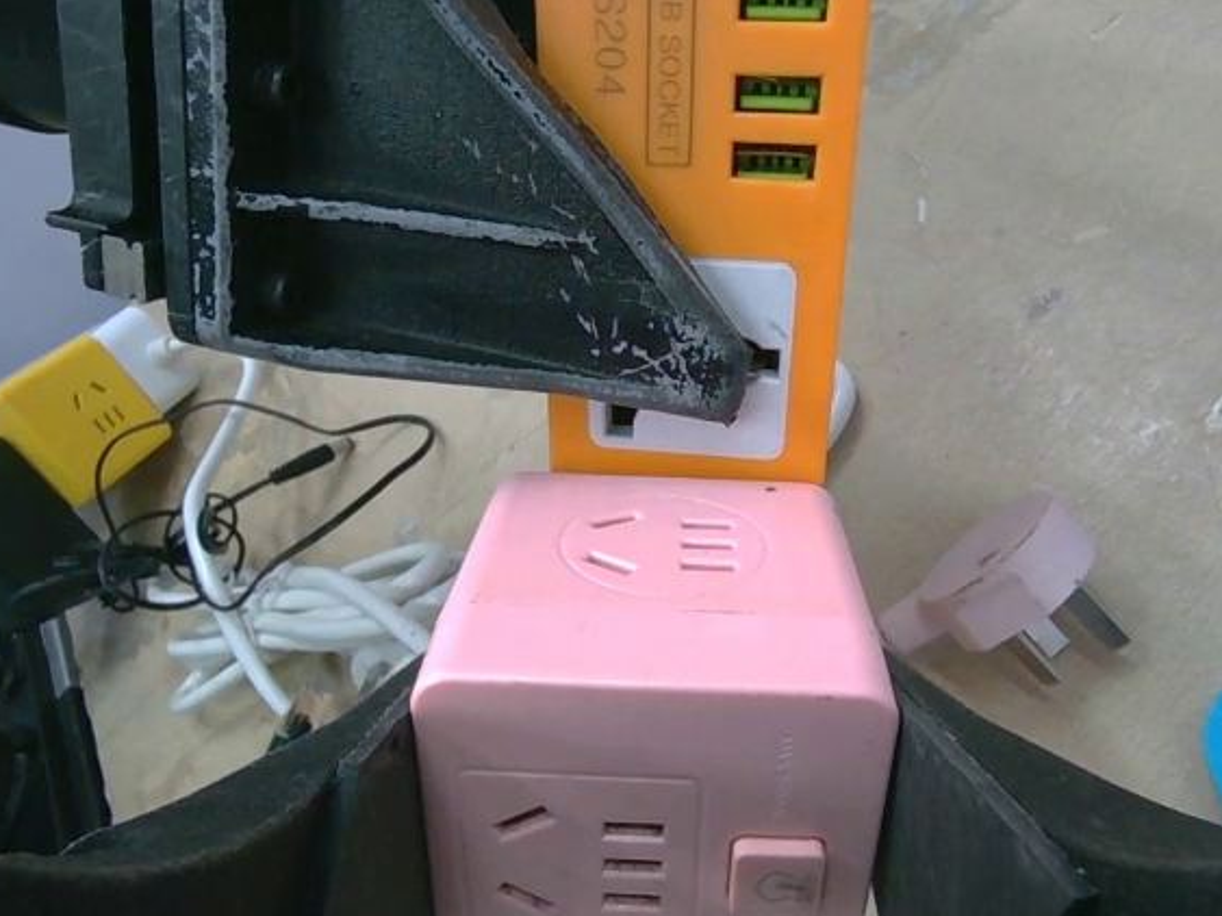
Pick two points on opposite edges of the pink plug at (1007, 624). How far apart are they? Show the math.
Real size ≈ 3.7 cm
Edge pixels: (961, 537), (1033, 673)
Apparent size = √((1033 − 961)² + (673 − 537)²) = 154 px
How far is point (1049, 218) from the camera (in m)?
0.259
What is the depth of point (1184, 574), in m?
0.209
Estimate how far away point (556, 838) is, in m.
0.114
